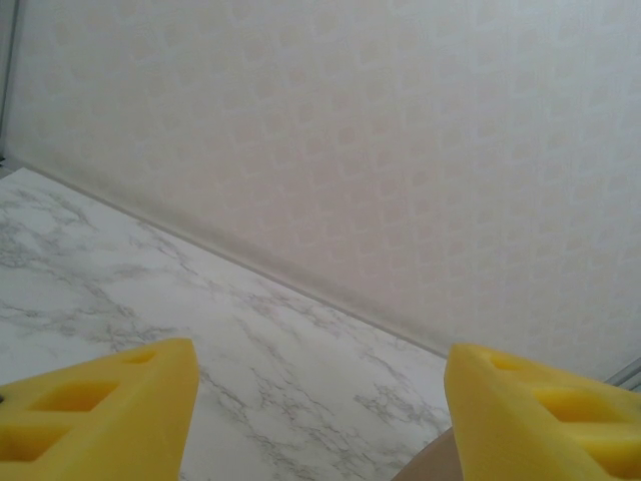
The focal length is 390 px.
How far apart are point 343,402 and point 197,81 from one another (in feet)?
1.55

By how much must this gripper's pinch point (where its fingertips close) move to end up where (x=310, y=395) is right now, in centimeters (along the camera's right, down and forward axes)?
(-1.2, 17.4, 41.5)

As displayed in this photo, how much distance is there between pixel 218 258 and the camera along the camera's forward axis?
62.7cm

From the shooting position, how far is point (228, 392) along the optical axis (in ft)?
1.49

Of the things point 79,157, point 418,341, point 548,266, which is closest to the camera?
point 79,157

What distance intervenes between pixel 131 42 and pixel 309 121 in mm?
248

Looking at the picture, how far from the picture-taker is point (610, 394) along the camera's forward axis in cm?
6.7

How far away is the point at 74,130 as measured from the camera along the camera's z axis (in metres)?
0.56

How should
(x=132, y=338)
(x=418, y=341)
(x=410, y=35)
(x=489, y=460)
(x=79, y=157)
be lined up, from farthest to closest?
(x=418, y=341), (x=79, y=157), (x=410, y=35), (x=132, y=338), (x=489, y=460)

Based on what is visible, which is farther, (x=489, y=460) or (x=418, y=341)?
(x=418, y=341)

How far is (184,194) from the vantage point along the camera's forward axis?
0.61 meters

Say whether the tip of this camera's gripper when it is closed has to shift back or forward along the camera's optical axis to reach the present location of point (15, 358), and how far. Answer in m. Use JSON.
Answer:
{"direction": "forward", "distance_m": 0.270}

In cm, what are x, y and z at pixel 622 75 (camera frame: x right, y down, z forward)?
(38.7, -20.8, 49.6)

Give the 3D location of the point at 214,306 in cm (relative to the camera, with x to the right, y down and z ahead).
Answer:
(-14.5, 9.4, 54.6)

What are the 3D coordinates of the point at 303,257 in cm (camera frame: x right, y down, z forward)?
(-2.6, 3.1, 66.6)

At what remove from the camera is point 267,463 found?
1.351ft

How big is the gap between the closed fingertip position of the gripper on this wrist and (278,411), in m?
0.41

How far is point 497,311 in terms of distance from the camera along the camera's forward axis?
71.8 cm

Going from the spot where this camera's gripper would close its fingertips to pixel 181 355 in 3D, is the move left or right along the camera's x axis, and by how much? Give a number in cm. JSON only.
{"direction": "left", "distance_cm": 3.1}

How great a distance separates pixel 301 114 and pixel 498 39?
262 millimetres

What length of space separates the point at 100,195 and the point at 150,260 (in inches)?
6.14

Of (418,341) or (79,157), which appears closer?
(79,157)

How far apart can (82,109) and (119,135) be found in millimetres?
57

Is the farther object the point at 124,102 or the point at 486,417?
the point at 124,102

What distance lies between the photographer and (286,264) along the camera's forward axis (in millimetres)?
675

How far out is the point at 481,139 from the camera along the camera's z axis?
1.792 ft

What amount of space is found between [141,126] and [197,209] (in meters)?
0.15
